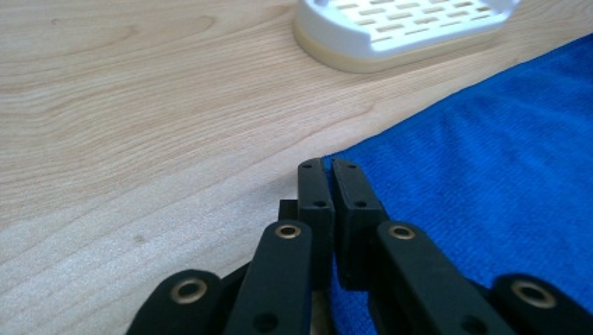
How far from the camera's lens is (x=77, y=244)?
99mm

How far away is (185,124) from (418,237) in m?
0.10

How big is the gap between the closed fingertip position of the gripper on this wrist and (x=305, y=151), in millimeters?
27

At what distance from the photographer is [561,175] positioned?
0.15 metres

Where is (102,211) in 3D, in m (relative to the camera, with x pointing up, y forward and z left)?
(-0.016, 0.106, 0.068)

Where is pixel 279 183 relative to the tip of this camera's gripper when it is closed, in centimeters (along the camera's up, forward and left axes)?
(0.0, 1.2, 1.7)

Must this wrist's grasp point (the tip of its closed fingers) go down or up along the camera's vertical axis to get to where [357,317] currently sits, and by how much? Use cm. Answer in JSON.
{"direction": "down", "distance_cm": 3.4}

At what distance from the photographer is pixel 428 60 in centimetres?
19.0

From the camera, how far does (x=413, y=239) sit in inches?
2.60

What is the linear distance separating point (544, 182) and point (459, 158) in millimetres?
44

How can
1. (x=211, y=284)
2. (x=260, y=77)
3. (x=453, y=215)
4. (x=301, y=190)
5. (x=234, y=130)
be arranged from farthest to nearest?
(x=260, y=77) → (x=234, y=130) → (x=453, y=215) → (x=301, y=190) → (x=211, y=284)

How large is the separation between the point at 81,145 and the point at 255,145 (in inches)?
2.67

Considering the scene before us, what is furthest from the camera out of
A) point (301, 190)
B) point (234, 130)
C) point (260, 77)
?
point (260, 77)

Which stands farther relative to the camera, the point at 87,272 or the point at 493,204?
the point at 493,204

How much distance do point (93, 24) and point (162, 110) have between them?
71 mm

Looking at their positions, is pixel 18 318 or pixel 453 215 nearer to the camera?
pixel 18 318

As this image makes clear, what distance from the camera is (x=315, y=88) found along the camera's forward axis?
0.16 metres

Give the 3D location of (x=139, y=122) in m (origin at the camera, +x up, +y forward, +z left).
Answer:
(0.019, 0.128, 0.067)

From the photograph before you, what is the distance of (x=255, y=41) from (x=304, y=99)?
5.0 centimetres

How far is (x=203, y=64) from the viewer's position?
0.15 m

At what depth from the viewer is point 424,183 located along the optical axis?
0.401 ft

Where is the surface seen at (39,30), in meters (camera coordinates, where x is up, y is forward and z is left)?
(0.067, 0.147, 0.125)

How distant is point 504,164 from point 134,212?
0.544 feet

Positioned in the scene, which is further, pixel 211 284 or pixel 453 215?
pixel 453 215

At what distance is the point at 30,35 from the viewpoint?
14.4cm

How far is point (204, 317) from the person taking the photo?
0.166ft

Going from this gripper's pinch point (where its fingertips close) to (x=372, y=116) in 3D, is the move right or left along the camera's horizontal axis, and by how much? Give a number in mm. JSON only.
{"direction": "right", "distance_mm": 29}
